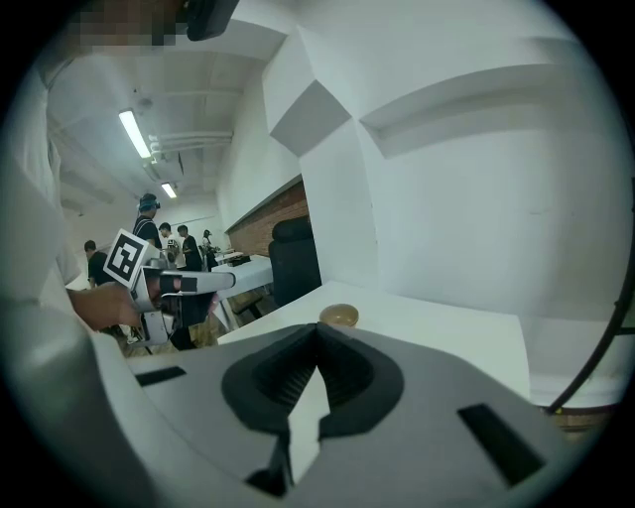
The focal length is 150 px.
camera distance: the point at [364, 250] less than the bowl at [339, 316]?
No.
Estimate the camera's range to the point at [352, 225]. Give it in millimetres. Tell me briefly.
The camera is 619 mm from the point at [352, 225].
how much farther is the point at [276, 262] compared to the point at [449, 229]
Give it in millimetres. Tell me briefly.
About 685 mm further away.
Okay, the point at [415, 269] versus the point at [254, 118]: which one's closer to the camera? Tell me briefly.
Looks like the point at [415, 269].
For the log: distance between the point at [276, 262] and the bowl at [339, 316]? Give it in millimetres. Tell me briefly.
That's roughly 812 mm.
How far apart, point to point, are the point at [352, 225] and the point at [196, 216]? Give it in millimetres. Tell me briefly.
Approximately 5150 mm.
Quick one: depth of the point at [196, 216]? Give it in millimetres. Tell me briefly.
Its depth is about 3861 mm.
